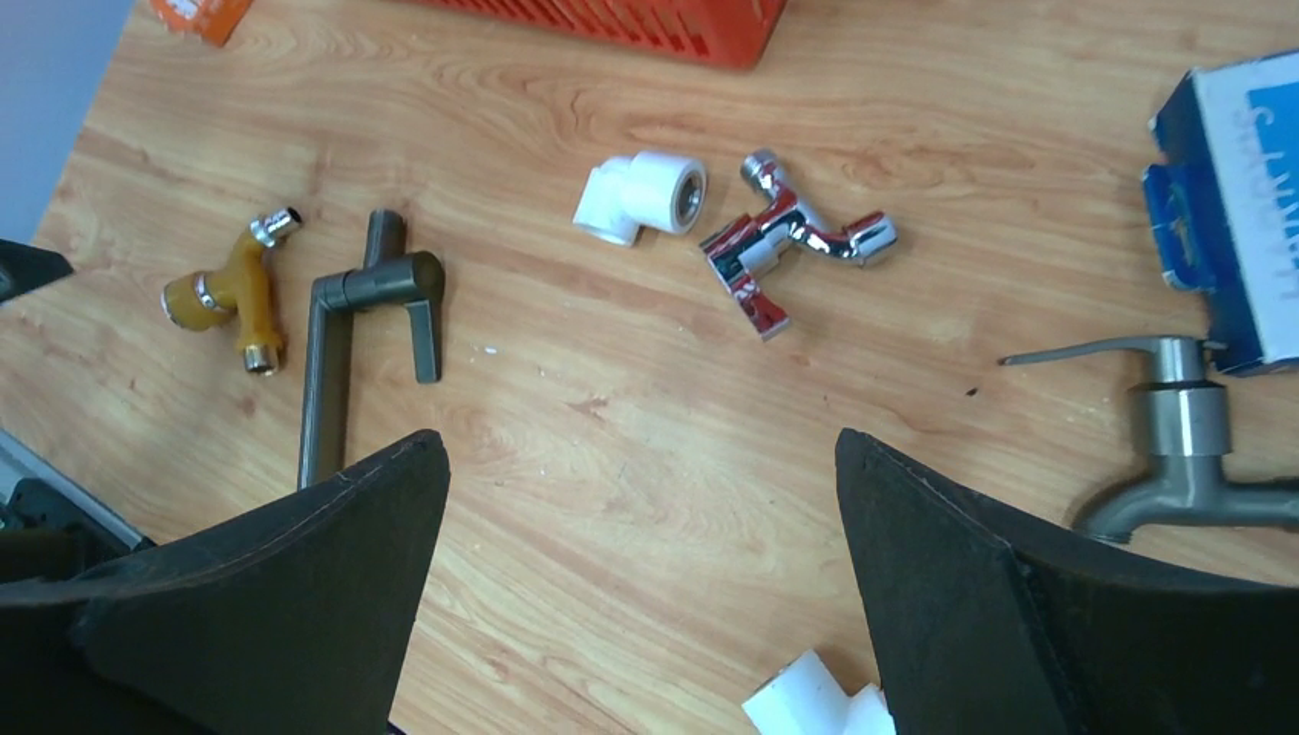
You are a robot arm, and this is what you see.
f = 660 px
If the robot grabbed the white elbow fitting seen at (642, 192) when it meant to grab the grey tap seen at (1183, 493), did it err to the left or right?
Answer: Left.
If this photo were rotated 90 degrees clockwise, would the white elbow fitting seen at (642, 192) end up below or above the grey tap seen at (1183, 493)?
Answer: Above.
